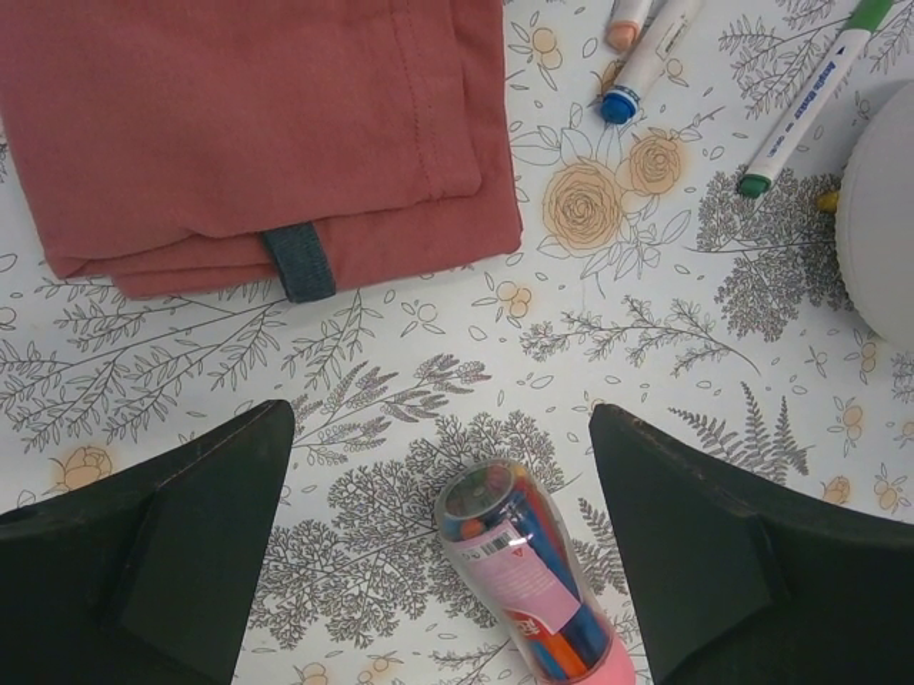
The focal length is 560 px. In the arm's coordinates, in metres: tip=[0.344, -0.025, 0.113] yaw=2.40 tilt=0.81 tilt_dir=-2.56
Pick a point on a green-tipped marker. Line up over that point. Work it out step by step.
Green-tipped marker: pixel (807, 100)
Going straight down, the gripper lands at: (388, 368)
Gap right in the image: about 0.197 m
Gap up in the image: about 0.124 m
Image right, in the arm's axes = (cos(yaw), sin(yaw)) = (cos(2.40), sin(2.40)) = (-0.737, 0.675)
Image up, in the arm's axes = (-sin(yaw), cos(yaw)) = (-0.675, -0.737)
Move = gap right * image right + gap up * image up = 0.197 * (-0.737, 0.675) + 0.124 * (-0.675, -0.737) = (-0.229, 0.042) m
Goal = tip + move = (0.344, -0.025) + (-0.229, 0.042) = (0.115, 0.017) m
Length of the move = sqrt((-0.229)^2 + 0.042^2) = 0.233 m
Lined up before moving (within 0.02 m)? 0.233 >= 0.02, so no
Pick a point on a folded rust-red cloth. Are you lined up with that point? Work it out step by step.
Folded rust-red cloth: pixel (257, 129)
Going straight down, the gripper lands at: (388, 368)
Gap right in the image: about -0.049 m
Gap up in the image: about 0.087 m
Image right, in the arm's axes = (cos(yaw), sin(yaw)) = (cos(2.40), sin(2.40)) = (-0.737, 0.675)
Image up, in the arm's axes = (-sin(yaw), cos(yaw)) = (-0.675, -0.737)
Move = gap right * image right + gap up * image up = -0.049 * (-0.737, 0.675) + 0.087 * (-0.675, -0.737) = (-0.023, -0.097) m
Goal = tip + move = (0.344, -0.025) + (-0.023, -0.097) = (0.321, -0.122) m
Length of the move = sqrt((-0.023)^2 + (-0.097)^2) = 0.100 m
Lined up (within 0.02 m)? 0.100 >= 0.02, so no
